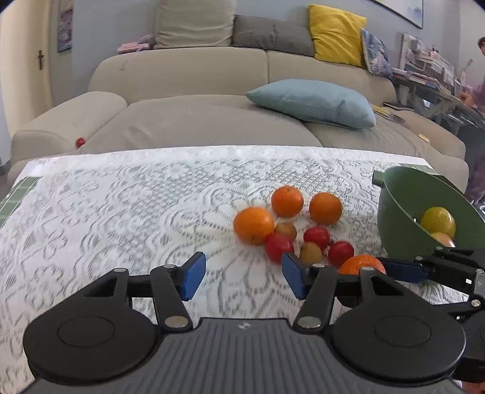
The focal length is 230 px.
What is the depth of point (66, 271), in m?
0.197
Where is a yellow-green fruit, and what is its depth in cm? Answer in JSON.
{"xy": [436, 219], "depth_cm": 23.7}
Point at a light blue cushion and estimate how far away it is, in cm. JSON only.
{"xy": [309, 100], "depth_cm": 67.1}
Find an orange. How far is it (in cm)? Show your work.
Location: (253, 223)
Endpoints: (240, 238), (267, 211)
Size in pixels = sqrt((267 - 240)^2 + (238 - 211)^2) = 38 px
Actual size ≈ 4.2 cm
Distance = focal length * actual size / size in pixels = 230 * 4.2 / 38 = 25.4 cm
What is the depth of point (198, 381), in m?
0.037
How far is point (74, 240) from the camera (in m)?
0.236
